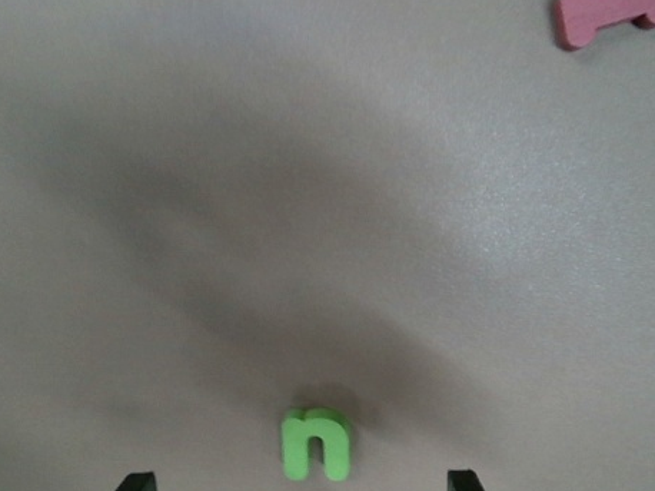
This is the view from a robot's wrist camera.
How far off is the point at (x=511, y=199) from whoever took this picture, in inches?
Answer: Roughly 7.0 in from the viewpoint.
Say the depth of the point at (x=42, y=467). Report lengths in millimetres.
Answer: About 203 mm from the camera.
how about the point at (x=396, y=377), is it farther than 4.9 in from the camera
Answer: yep
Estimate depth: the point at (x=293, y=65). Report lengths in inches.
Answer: It's 7.0 in away.
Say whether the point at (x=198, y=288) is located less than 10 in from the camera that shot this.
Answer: yep
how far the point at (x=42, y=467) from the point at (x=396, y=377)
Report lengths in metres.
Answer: Approximately 0.137 m.
